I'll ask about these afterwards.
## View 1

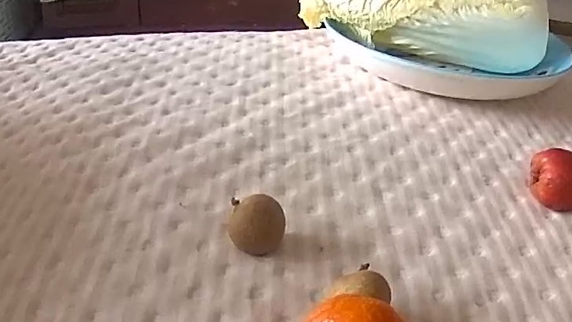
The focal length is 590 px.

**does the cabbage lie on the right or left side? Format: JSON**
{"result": "right"}

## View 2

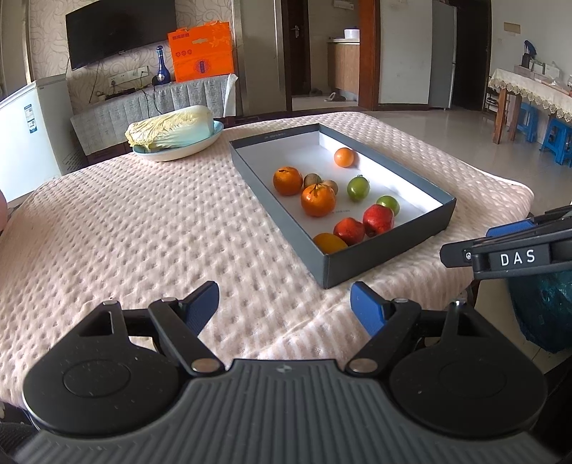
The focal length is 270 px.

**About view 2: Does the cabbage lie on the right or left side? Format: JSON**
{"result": "left"}

